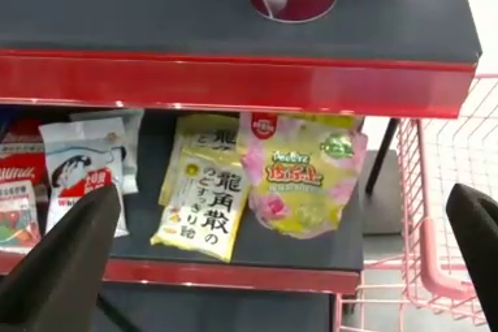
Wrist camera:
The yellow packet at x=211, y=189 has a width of 5 inches.
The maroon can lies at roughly 11 inches from the camera.
